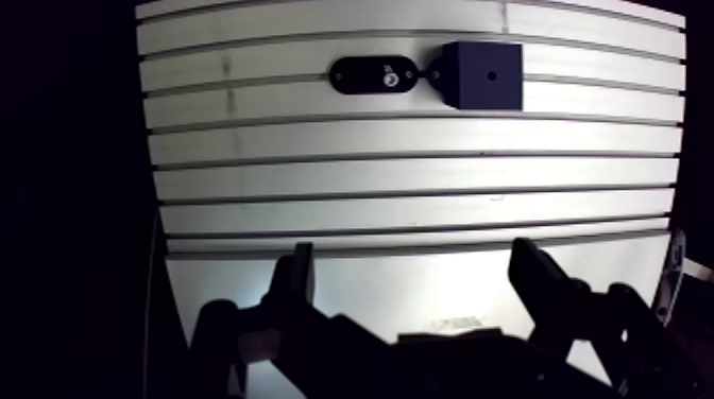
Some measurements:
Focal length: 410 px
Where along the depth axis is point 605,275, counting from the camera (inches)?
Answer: 21.0
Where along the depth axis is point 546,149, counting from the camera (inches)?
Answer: 19.3
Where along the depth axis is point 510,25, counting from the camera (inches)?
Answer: 17.4
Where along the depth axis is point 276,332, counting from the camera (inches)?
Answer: 4.6
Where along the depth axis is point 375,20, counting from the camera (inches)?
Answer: 17.6
